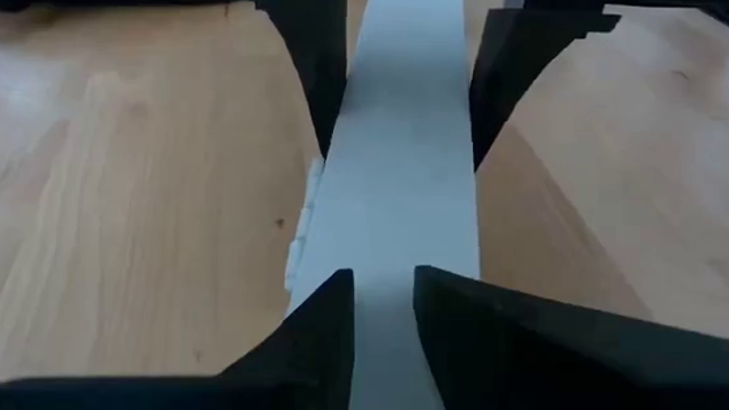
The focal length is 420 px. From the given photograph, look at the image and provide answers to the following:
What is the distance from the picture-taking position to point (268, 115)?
252 mm

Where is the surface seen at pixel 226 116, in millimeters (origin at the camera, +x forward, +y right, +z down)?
(249, -82, -52)

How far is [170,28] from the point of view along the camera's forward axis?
32.0 centimetres

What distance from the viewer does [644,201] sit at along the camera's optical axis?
220 mm

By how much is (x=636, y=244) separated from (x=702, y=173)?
8.0cm

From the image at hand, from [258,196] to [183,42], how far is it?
0.561ft

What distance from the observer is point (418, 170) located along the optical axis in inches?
5.52

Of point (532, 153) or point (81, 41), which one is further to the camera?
point (81, 41)

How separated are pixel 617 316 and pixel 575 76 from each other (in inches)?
11.26

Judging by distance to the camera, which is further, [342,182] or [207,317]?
[207,317]

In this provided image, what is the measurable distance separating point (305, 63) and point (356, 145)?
0.035 m

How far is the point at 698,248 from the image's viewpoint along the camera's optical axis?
20.0cm

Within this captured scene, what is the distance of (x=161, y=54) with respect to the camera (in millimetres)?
293

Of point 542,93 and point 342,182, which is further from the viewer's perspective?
point 542,93

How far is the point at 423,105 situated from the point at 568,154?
12.4 cm

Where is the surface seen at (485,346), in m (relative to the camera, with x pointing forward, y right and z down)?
(0.072, 0.020, 0.024)

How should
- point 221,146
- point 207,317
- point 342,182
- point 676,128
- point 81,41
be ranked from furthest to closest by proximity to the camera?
point 81,41, point 676,128, point 221,146, point 207,317, point 342,182

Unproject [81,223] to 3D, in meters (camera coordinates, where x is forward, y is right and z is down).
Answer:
(0.190, -0.131, 0.009)

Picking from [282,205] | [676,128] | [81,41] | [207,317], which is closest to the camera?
[207,317]

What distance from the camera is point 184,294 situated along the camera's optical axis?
0.168 m

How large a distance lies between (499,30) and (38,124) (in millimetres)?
250

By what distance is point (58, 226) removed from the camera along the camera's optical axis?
0.188m

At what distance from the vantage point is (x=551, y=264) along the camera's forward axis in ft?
0.620
